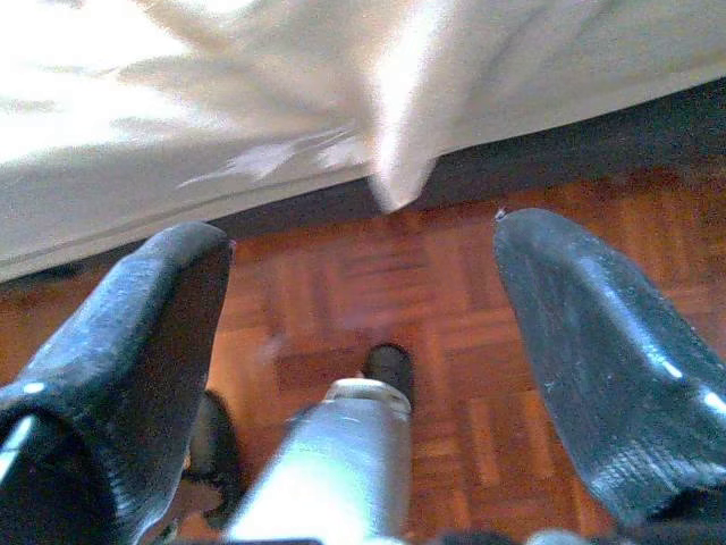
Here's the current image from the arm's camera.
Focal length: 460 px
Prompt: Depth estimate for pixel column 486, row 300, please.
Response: I'd estimate 24.9 inches.

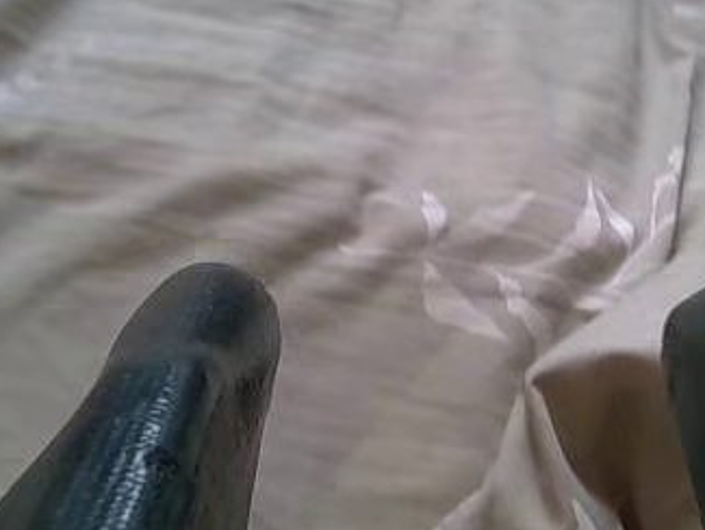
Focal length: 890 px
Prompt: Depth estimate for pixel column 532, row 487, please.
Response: I'd estimate 11.5 inches.

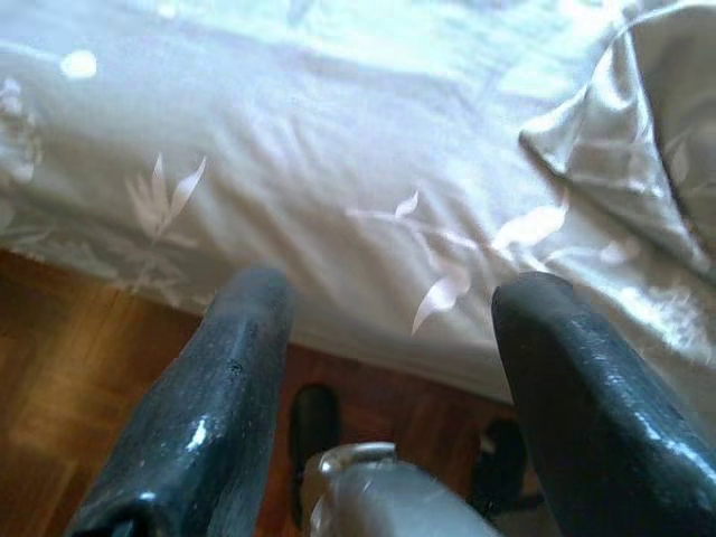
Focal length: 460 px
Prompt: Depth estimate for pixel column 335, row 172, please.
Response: I'd estimate 11.3 inches.

